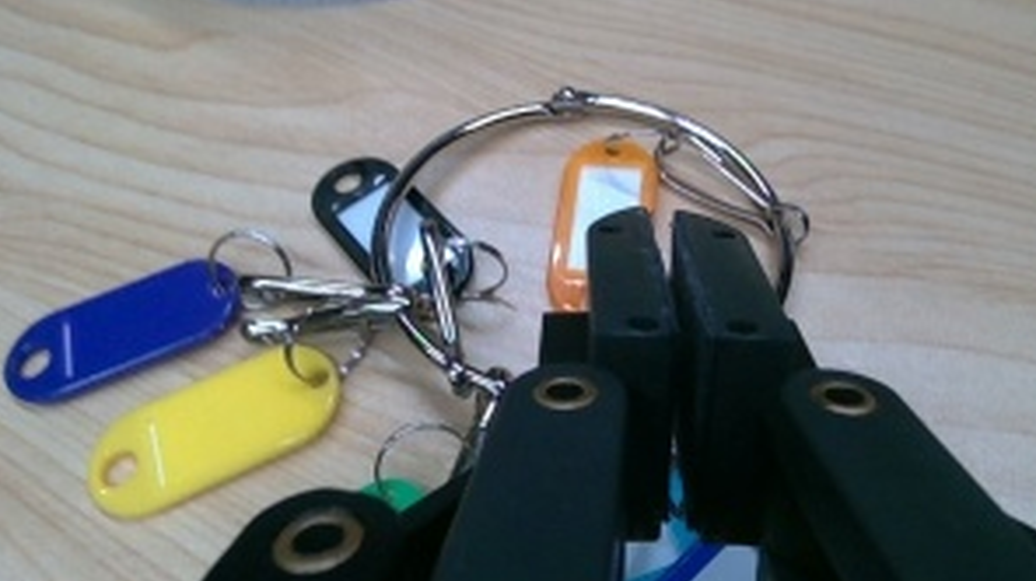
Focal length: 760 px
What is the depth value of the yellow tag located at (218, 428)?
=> ~14.3 cm
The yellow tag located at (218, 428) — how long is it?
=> ~4.8 cm
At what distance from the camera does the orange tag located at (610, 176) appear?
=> ~17.5 cm
